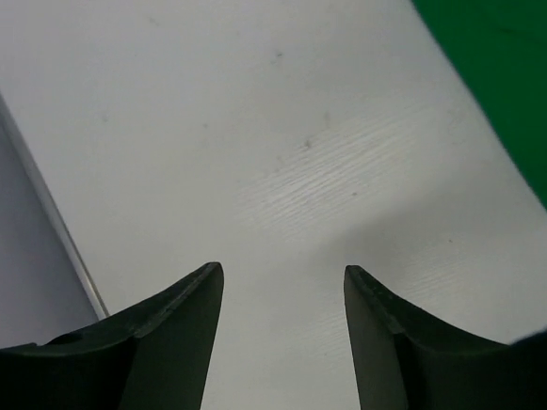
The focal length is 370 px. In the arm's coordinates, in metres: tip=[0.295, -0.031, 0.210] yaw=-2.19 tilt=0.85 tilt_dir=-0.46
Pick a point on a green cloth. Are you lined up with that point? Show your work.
Green cloth: pixel (524, 54)
Spot straight below the gripper: (329, 238)
Error right in the image ≈ 0.157 m
Error up in the image ≈ 0.152 m
Image right, in the arm's axes = (cos(yaw), sin(yaw)) = (cos(-2.19), sin(-2.19)) = (-0.580, -0.814)
Image up, in the arm's axes = (-sin(yaw), cos(yaw)) = (0.814, -0.580)
Move = error right · image right + error up · image up = 0.157 · (-0.580, -0.814) + 0.152 · (0.814, -0.580) = (0.033, -0.216) m
Target = tip + move = (0.295, -0.031) + (0.033, -0.216) = (0.328, -0.247) m
Length of the move = √(0.033² + (-0.216)²) = 0.219 m
Lined up (within 0.02 m)? 0.219 ≥ 0.02, so no
